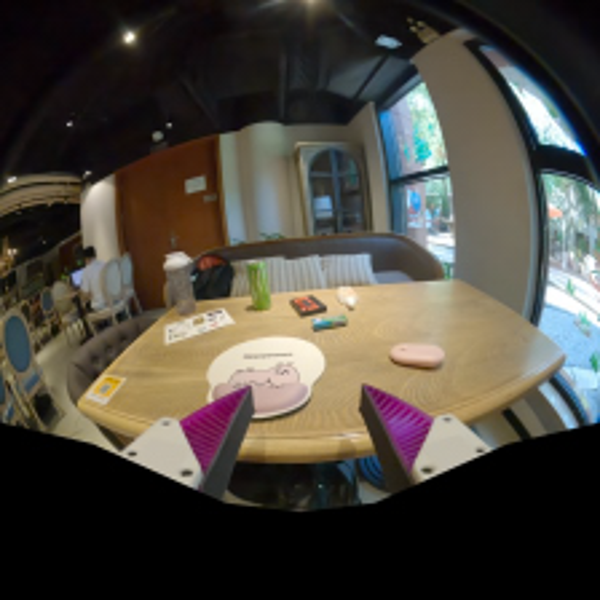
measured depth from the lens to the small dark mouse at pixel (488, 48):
no small dark mouse in view
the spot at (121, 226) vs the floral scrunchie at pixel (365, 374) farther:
not in this picture
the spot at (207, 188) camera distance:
2.9 m
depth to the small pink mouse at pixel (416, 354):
0.4 m
